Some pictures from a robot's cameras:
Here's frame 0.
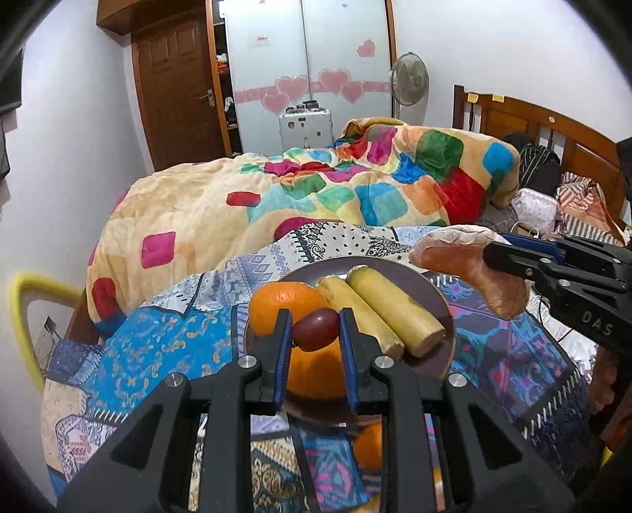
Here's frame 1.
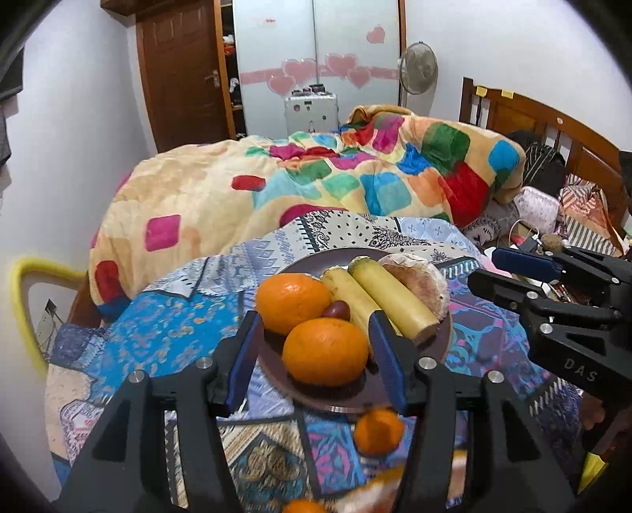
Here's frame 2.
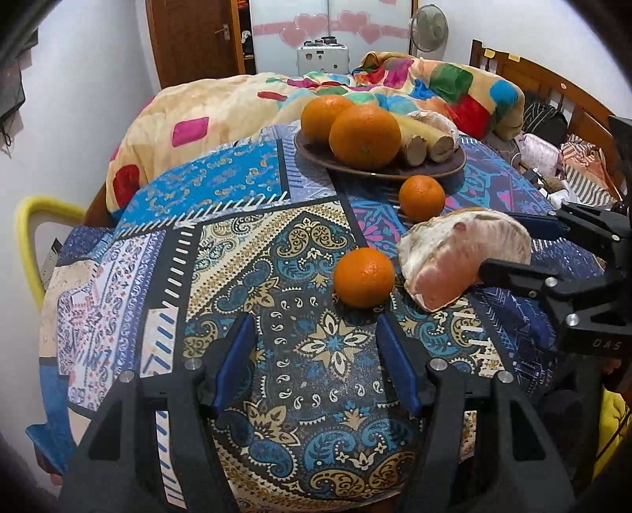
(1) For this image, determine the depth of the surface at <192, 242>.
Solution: 17.9 centimetres
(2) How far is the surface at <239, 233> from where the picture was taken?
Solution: 18.2 centimetres
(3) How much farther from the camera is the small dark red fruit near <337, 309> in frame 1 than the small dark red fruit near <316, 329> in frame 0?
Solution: 8.2 centimetres
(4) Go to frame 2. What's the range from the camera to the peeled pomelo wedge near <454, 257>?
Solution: 12.6 centimetres
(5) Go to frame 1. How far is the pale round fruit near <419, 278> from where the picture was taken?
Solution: 23.1 centimetres
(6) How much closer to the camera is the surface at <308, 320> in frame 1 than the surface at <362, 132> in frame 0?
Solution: 77.0 centimetres
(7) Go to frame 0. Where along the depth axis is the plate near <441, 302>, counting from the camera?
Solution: 21.5 centimetres
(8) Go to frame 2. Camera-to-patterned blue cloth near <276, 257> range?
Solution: 16.4 centimetres
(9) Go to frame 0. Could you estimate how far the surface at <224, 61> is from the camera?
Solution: 134.9 centimetres
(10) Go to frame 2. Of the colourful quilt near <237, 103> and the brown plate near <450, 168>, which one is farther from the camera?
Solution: The colourful quilt
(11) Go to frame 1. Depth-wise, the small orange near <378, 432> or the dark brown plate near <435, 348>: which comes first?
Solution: The small orange
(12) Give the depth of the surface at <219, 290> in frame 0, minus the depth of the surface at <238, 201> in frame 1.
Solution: -9.8 centimetres
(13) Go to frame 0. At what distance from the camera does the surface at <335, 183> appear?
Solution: 60.0 centimetres
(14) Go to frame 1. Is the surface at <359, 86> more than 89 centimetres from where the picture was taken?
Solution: Yes
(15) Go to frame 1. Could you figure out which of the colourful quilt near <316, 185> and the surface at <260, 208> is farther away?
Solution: The colourful quilt near <316, 185>
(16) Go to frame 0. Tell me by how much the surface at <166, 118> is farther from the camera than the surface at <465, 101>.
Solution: 71.6 centimetres
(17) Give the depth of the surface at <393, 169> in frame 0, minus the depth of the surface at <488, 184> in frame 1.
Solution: 25.0 centimetres
